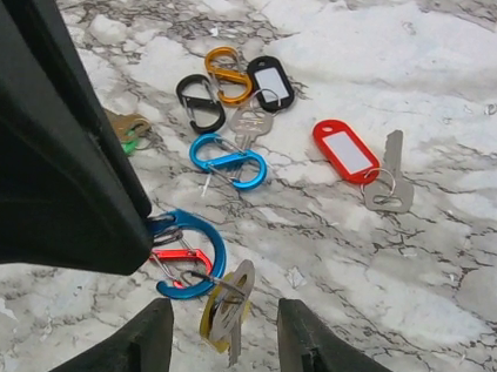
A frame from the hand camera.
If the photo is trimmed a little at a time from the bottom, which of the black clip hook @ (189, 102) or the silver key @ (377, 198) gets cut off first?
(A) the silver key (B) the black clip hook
A

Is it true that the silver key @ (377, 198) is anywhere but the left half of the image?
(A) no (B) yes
B

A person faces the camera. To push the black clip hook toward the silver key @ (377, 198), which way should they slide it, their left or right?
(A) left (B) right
A

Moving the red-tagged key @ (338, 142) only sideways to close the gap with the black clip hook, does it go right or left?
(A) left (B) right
A

